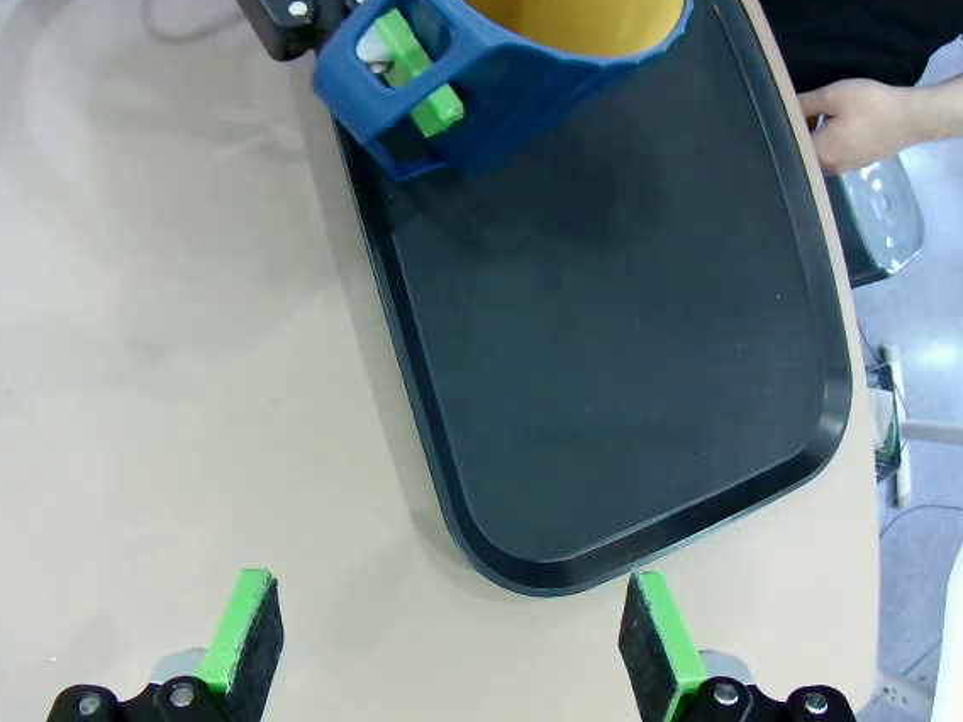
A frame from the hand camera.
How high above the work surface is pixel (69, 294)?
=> 0.000m
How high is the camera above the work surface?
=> 0.268m
